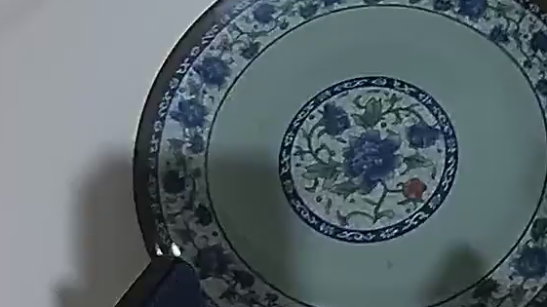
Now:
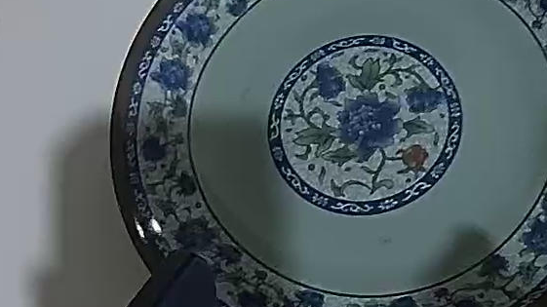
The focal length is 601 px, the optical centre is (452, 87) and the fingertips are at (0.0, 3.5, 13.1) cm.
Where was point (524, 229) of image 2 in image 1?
[514, 255]
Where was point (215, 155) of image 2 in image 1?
[231, 188]
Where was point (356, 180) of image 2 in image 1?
[359, 211]
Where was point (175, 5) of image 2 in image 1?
[192, 49]
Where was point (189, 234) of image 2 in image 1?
[206, 259]
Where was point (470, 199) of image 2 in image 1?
[465, 227]
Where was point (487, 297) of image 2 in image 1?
out of view
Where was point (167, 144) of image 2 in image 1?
[186, 178]
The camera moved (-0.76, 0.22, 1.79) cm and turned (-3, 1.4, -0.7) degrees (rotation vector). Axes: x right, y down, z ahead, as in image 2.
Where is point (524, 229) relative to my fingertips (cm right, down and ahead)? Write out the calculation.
Match in image 1: (514, 255)
Lens distortion: small
With the camera's turn undone = (514, 255) rotated by (3, -1.4, 0.7) degrees = (497, 222)
Shift in x = 497 − 524 = -27 px
Pixels from centre = 497 − 452 = 45 px
Depth = (focal length × move right − pixels from centre × move ahead) / shift = (601 × (-0.76) − 45 × 1.79) / (-27) = (-456.76 − 80.55) / (-27) = -537.31 / (-27) = 19.9 cm
Right of the camera = (x − centre x) × depth / focal length = (524 − 452) × 19.9 / 601 = 2.4 cm
Down from the camera = (y − centre y) × depth / focal length = (229 − 87) × 19.9 / 601 = 4.7 cm
Offset = (right, down, depth) − fingertips = (2.4, 4.7, 19.9) − (0.0, 3.5, 13.1) = (2.4, 1.2, 6.8) cm
Is that point where the fingertips would close? no
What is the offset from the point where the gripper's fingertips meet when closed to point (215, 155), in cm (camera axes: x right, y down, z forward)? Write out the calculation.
Match in image 1: (231, 188)
Lens distortion: too large to triangulate
Depth by eye ≈ 21.4 cm
Right of the camera ≈ -8.9 cm
Down from the camera ≈ 2.6 cm
Offset = (right, down, depth) − fingertips = (-8.9, 2.6, 21.4) − (0.0, 3.5, 13.1) = (-8.9, -0.9, 8.3) cm
Is that point where the fingertips would close? no
